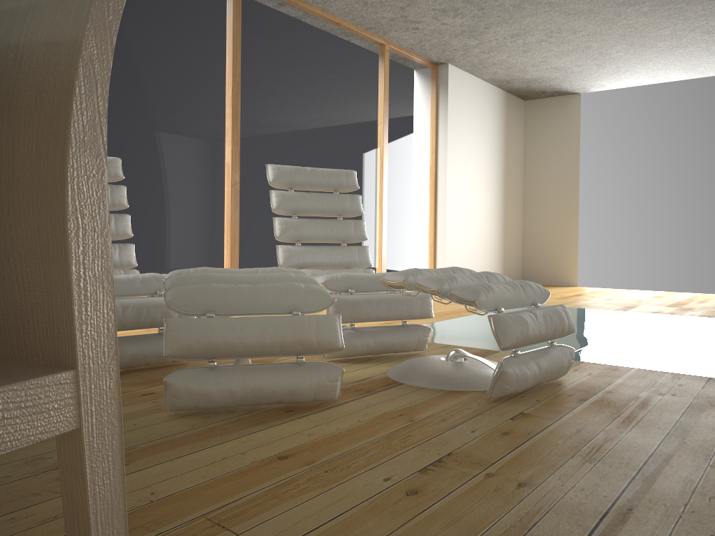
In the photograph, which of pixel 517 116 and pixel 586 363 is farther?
pixel 517 116

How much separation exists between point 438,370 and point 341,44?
3.76 meters

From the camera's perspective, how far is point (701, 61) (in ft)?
20.9

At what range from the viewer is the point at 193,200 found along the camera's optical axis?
4.13m

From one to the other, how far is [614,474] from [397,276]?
1.12 metres

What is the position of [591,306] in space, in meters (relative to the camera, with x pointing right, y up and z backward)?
(2.06, -0.50, -5.45)

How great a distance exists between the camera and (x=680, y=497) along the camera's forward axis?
4.39 ft

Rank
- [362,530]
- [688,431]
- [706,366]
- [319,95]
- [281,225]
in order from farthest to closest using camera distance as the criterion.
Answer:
[319,95], [281,225], [706,366], [688,431], [362,530]

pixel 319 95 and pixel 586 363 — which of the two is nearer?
pixel 586 363

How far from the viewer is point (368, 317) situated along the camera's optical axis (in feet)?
9.15

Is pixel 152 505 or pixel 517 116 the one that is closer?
pixel 152 505

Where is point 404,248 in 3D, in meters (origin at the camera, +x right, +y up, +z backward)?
(0.47, 0.01, -6.23)

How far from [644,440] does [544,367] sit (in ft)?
1.83

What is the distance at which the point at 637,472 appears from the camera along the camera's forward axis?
148 cm

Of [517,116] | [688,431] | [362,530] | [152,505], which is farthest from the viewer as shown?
[517,116]

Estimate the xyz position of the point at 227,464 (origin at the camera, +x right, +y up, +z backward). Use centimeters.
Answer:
(-32, -52, -150)

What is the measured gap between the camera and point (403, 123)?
6181mm

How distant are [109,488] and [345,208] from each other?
3.04m

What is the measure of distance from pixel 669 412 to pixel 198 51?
3506 millimetres

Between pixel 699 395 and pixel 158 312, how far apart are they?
2.09m

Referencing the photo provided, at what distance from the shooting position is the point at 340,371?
6.64 ft

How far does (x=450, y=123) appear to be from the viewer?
6627 mm

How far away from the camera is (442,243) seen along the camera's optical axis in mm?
6633
